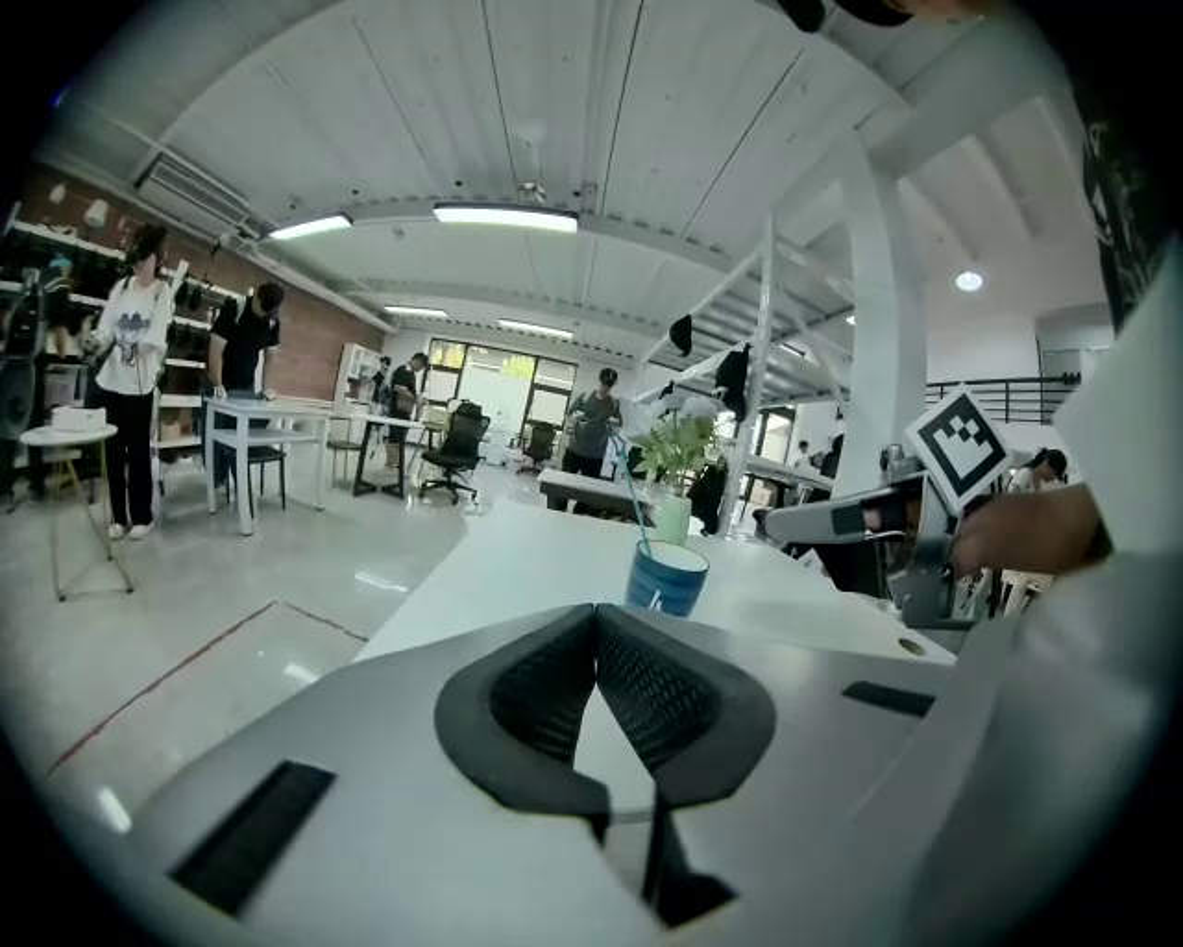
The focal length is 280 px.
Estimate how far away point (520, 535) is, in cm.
52.4
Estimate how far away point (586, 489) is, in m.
1.799
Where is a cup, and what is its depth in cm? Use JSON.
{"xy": [666, 578], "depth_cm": 26.0}
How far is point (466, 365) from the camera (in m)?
4.748
